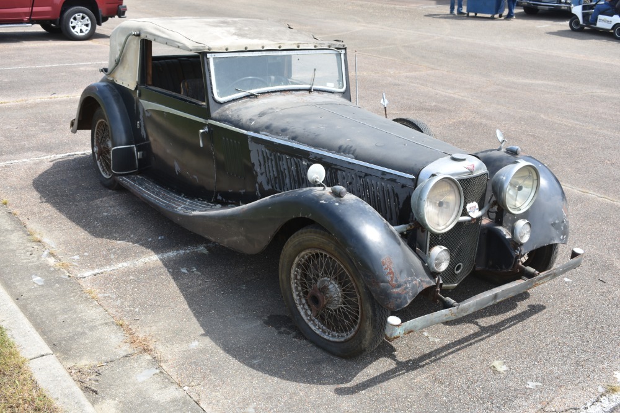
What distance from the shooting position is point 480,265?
434 cm

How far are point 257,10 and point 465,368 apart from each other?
1849 centimetres

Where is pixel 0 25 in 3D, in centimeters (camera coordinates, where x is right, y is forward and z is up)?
(-687, 1357, 402)

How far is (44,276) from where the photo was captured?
4.67 metres

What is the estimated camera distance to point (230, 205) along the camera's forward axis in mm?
4961

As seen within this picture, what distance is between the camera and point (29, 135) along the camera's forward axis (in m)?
8.02

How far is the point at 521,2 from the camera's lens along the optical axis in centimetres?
2072

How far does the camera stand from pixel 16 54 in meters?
12.9

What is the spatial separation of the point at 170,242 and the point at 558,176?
15.0 ft

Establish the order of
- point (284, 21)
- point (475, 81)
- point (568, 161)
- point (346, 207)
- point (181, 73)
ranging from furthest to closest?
point (284, 21) → point (475, 81) → point (568, 161) → point (181, 73) → point (346, 207)

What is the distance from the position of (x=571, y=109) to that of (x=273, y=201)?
777 cm

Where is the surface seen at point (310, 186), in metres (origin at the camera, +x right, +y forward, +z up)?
(0.01, 4.36, 0.14)

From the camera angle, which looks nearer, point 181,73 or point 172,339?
point 172,339

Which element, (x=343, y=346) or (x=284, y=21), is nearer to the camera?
(x=343, y=346)

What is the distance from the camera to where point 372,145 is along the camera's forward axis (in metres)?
4.18

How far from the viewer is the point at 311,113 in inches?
185

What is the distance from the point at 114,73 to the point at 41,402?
382cm

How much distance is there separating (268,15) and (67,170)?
542 inches

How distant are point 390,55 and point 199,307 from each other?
11176mm

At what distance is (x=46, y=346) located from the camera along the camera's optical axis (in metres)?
3.71

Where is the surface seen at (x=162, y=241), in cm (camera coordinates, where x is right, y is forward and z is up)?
(-129, 534, -31)

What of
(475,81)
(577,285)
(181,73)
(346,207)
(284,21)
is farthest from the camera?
(284,21)

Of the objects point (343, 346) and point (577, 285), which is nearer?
point (343, 346)
